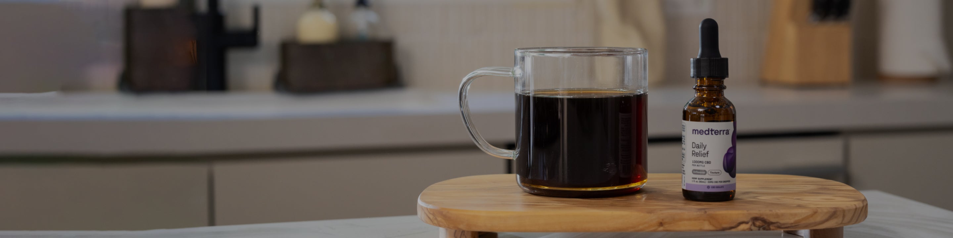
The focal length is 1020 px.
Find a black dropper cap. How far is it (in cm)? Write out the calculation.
Location: (709, 53)
Edge pixels: (707, 18), (710, 77)
Apparent size = sqrt((710 - 707)^2 + (77 - 18)^2) = 59 px
True size: about 3.4 cm
Depth = focal length * true size / apparent size = 1020 * 3.4 / 59 = 58.8 cm
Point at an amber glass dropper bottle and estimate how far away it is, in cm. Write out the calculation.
Location: (708, 125)
Edge pixels: (708, 200), (710, 18)
Apparent size = sqrt((710 - 708)^2 + (200 - 18)^2) = 182 px
True size: about 10.7 cm
Depth = focal length * true size / apparent size = 1020 * 10.7 / 182 = 60.0 cm
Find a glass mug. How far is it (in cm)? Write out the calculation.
Location: (574, 119)
Edge pixels: (473, 72), (646, 159)
Apparent size = sqrt((646 - 473)^2 + (159 - 72)^2) = 194 px
True size: about 12.0 cm
Depth = focal length * true size / apparent size = 1020 * 12.0 / 194 = 63.1 cm
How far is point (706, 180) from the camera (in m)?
0.61
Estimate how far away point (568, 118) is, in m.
0.62
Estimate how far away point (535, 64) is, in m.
0.64
